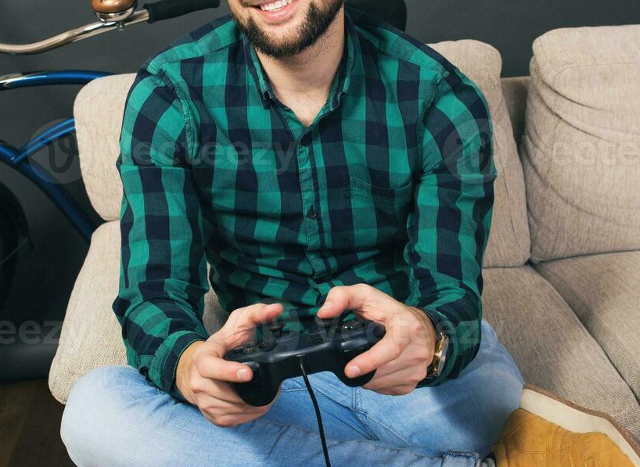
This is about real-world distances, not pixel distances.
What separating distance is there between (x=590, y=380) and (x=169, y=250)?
0.69 meters

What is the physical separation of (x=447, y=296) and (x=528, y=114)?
728 mm

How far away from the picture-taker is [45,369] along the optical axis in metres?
2.10

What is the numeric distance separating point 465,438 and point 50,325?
132 cm

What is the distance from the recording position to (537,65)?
1.74 metres

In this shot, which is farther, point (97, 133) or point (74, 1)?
point (74, 1)

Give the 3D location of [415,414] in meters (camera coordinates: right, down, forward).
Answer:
(0.13, 0.25, 1.18)

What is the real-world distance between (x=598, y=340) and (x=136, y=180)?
84cm

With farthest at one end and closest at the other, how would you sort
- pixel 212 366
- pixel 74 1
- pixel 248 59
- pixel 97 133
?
pixel 74 1, pixel 97 133, pixel 248 59, pixel 212 366

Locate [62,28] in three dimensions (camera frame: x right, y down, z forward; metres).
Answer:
(-0.61, -0.48, 1.92)

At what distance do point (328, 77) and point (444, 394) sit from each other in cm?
49

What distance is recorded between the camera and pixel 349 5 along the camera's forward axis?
1.49m

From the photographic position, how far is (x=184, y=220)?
1220 mm

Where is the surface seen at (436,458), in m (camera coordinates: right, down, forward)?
(0.15, 0.29, 1.14)

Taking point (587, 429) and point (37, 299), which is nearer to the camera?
point (587, 429)

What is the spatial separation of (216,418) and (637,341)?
0.77 metres

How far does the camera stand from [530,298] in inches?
62.0

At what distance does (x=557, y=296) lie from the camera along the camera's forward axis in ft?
5.21

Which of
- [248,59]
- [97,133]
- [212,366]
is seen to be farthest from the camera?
[97,133]

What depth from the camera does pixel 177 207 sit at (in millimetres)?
1219

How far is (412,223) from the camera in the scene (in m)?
1.30

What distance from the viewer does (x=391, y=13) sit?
1570mm

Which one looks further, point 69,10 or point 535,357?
point 69,10
